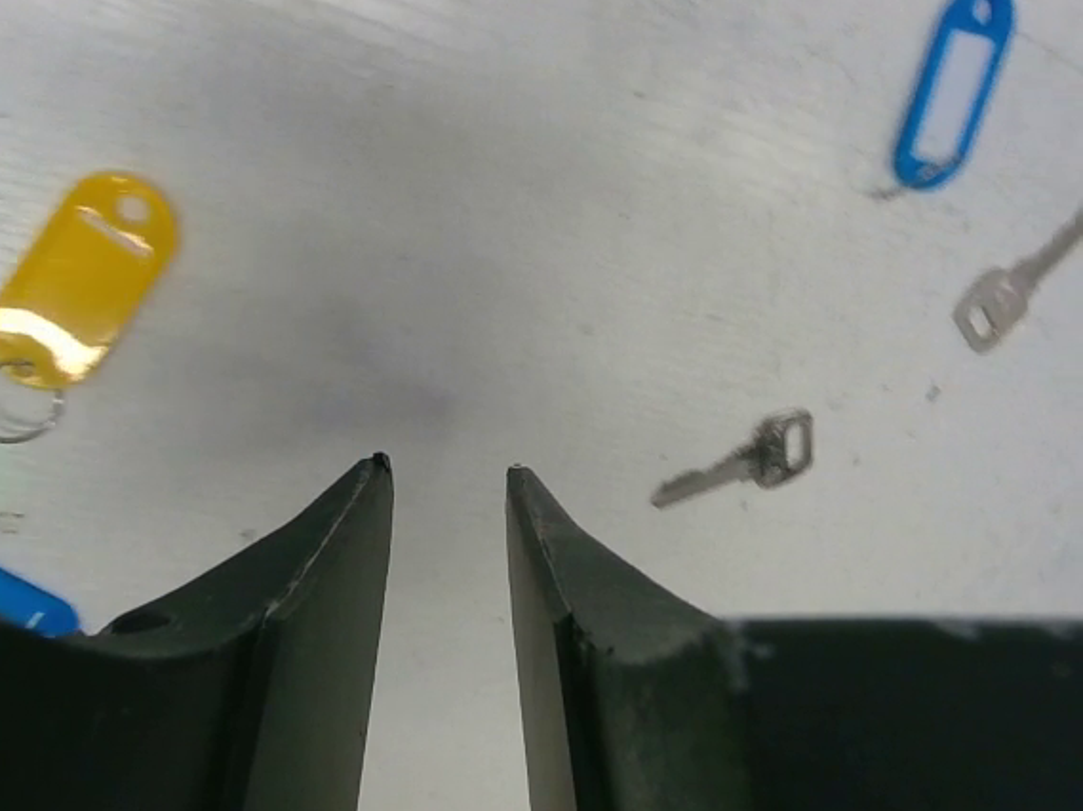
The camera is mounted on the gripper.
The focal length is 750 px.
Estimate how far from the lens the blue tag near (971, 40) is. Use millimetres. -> 182 millimetres
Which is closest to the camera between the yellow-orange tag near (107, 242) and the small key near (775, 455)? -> the yellow-orange tag
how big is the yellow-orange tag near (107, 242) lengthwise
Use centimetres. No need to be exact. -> 5 centimetres
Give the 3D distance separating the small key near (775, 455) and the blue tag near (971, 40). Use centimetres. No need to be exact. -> 12 centimetres
